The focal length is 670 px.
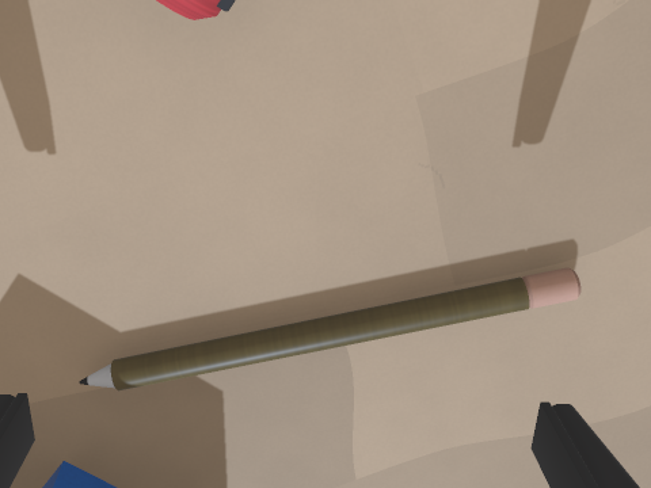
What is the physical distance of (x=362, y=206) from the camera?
6.41 inches

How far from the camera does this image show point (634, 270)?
0.577 feet

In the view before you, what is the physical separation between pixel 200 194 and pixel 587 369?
0.381 feet

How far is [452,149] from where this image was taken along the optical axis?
0.520ft

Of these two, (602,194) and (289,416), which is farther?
(289,416)

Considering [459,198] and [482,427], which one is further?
[482,427]

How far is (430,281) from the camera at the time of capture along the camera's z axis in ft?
0.568

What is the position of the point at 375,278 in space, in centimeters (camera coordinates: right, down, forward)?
(1.3, 0.9, 17.2)

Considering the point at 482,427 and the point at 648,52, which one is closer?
the point at 648,52

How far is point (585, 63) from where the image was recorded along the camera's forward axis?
152 millimetres

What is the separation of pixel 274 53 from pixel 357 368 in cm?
8.6

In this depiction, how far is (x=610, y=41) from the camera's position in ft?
0.494

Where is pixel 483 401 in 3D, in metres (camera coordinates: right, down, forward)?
(0.044, 0.044, 0.191)

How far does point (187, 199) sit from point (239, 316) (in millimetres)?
35

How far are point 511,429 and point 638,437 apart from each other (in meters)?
0.038

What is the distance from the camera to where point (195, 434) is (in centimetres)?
18.9

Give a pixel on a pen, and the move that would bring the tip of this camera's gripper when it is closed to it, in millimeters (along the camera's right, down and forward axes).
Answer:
(339, 330), offset (12, -14, 35)

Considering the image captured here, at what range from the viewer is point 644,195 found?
16.7 centimetres
